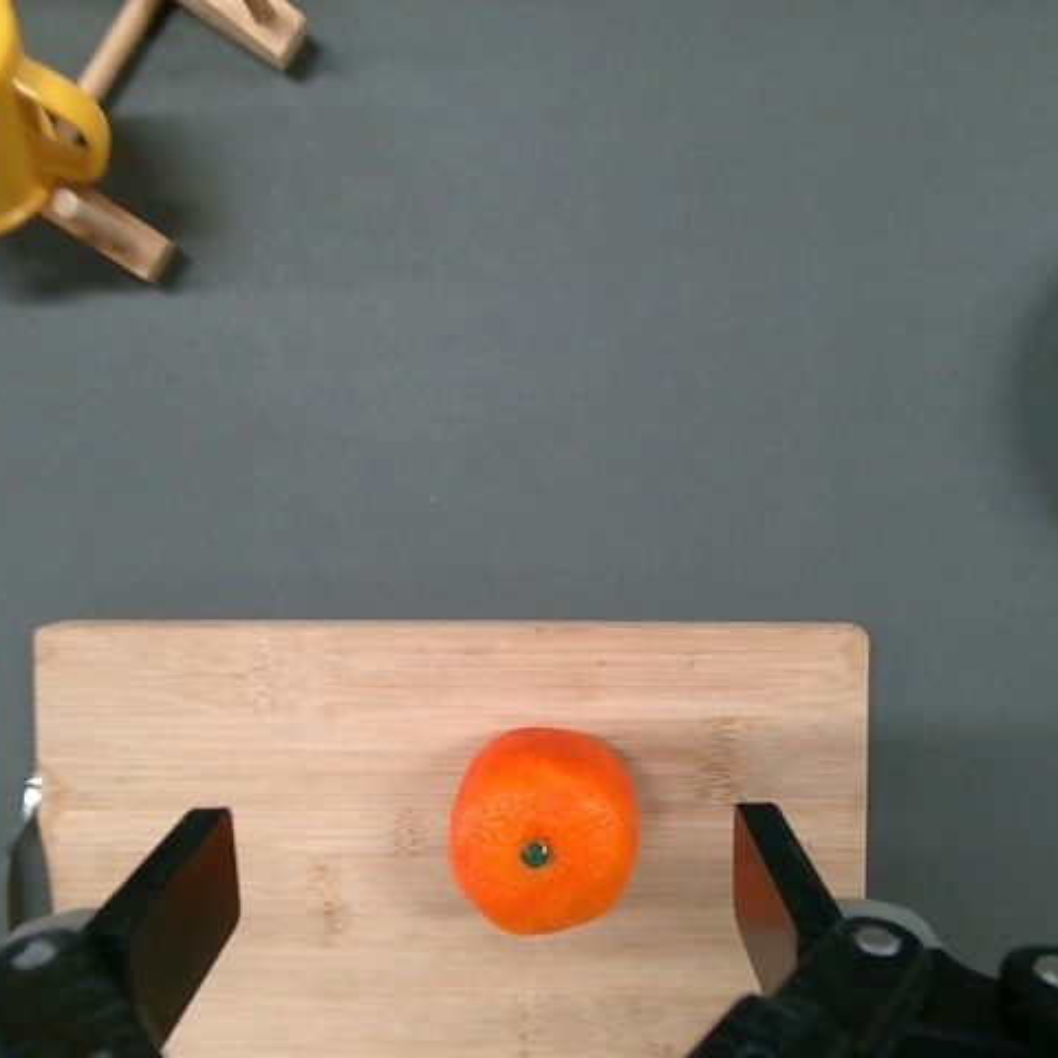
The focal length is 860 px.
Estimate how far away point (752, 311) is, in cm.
34.1
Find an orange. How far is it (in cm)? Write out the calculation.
Location: (541, 829)
Endpoints: (544, 728), (544, 933)
Span in pixels = 933 - 728 = 205 px
Real span ≈ 6.8 cm
Depth = focal length · real span / span in pixels = 860 · 6.8 / 205 = 28.5 cm
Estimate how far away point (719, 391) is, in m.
0.34
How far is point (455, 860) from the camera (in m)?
0.29
